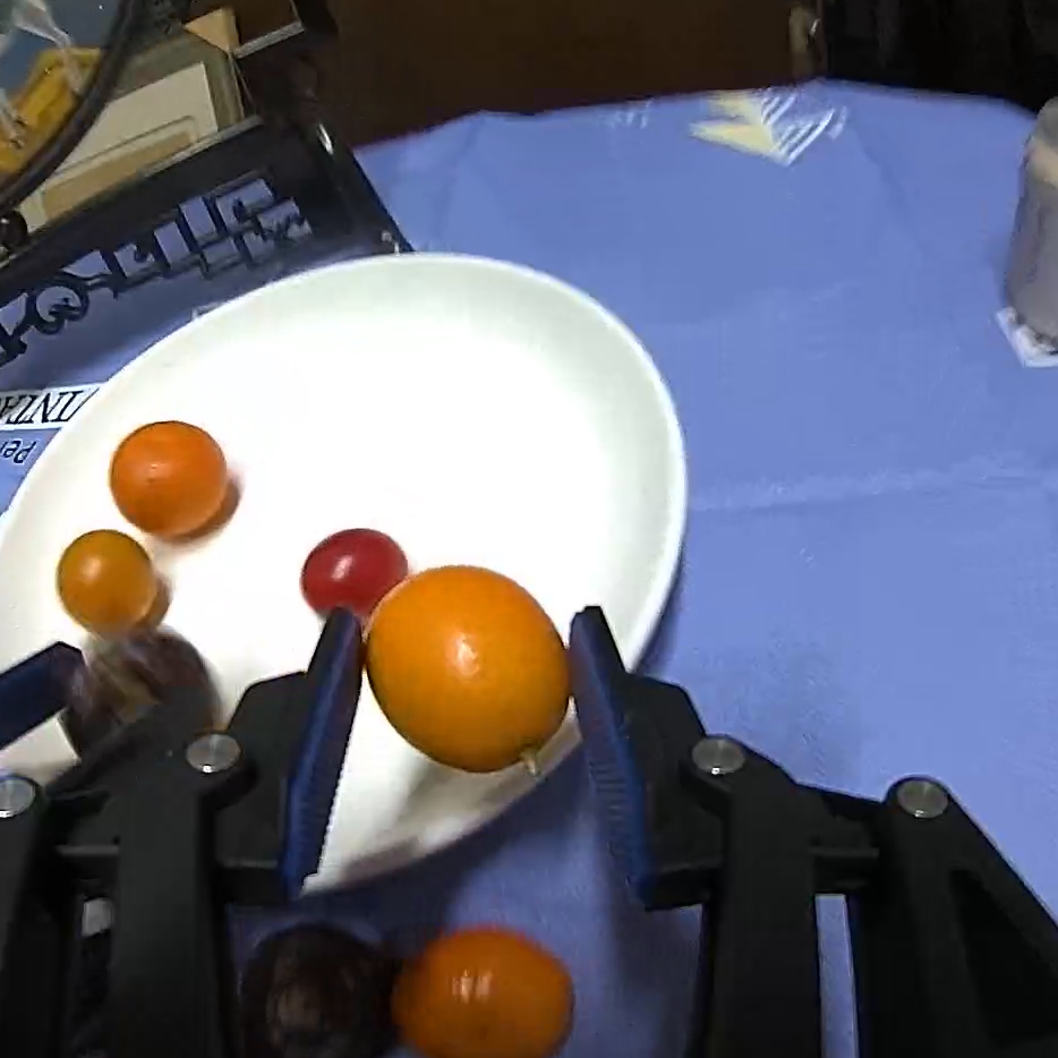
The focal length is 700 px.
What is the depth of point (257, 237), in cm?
36.9
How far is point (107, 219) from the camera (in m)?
0.323
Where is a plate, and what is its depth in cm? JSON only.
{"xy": [471, 408], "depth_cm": 25.8}
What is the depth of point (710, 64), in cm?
82.9
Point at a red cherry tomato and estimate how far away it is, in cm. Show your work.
Pixel: (351, 572)
Edge pixels: (315, 609), (385, 535)
Size in the image = √((385 − 315)² + (609 − 535)²) = 102 px
Actual size ≈ 2.9 cm
Depth = focal length × actual size / size in the image = 700 × 2.9 / 102 = 19.9 cm
